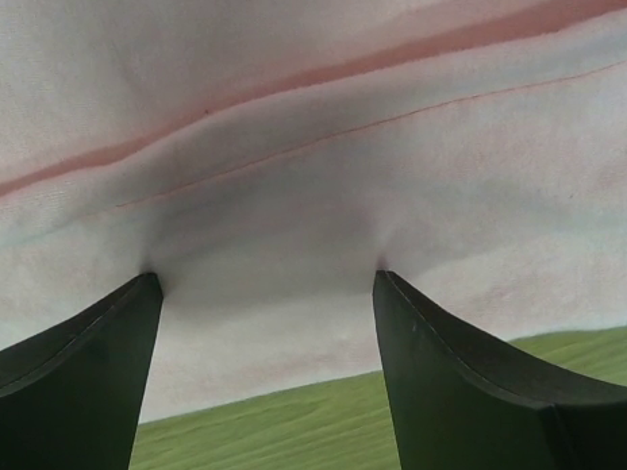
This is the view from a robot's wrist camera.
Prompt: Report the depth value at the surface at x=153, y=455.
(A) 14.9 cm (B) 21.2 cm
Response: (B)

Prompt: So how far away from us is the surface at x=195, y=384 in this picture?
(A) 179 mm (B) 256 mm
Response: (A)

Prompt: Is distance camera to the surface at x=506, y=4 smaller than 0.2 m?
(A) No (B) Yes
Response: (B)

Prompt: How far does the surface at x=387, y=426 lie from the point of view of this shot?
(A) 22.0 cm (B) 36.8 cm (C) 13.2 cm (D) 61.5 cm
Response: (A)

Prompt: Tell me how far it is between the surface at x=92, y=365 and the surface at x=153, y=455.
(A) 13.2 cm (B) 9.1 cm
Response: (A)

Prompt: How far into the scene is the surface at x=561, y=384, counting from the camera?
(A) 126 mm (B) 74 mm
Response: (B)

